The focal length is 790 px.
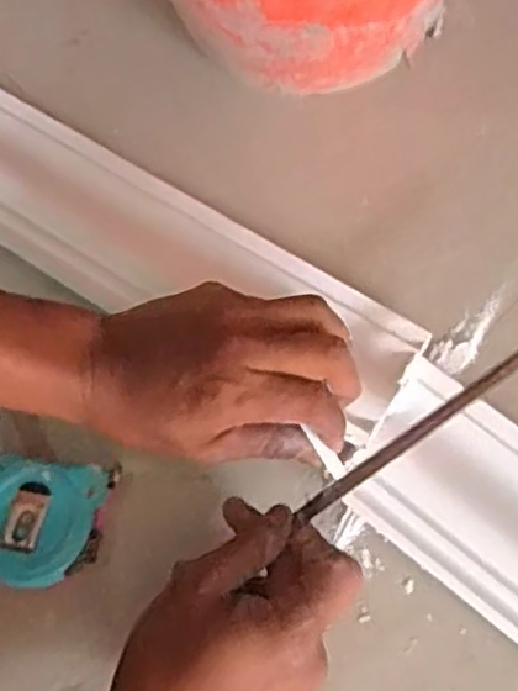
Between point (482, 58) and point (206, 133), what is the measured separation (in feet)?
0.644

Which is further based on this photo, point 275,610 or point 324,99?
point 324,99

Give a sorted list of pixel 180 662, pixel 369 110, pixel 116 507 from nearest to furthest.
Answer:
1. pixel 180 662
2. pixel 116 507
3. pixel 369 110

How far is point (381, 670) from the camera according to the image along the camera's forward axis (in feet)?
1.384

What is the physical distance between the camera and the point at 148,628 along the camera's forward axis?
1.227ft

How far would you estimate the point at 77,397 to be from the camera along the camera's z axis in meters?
0.391

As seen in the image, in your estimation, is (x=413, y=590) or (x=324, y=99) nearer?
(x=413, y=590)

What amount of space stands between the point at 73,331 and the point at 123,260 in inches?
3.56

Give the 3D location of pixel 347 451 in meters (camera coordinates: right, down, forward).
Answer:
(0.047, 0.055, 0.422)

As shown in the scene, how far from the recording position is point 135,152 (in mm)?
537

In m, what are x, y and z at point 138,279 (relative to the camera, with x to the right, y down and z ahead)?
(-0.072, -0.040, 0.473)

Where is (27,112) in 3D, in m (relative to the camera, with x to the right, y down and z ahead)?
(-0.153, -0.154, 0.517)

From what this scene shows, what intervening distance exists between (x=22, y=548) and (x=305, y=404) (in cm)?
16.8

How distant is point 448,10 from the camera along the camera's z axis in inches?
20.55

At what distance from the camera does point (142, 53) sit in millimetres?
554

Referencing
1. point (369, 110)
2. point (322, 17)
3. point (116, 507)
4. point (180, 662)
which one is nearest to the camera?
point (180, 662)

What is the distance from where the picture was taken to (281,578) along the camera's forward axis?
1.251ft

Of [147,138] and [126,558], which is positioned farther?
[147,138]

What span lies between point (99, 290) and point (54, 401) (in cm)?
10.3

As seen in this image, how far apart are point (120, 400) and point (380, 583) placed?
0.566 feet

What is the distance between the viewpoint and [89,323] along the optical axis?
1.327 ft

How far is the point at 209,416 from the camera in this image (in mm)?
373

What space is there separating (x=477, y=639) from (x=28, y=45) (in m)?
0.485
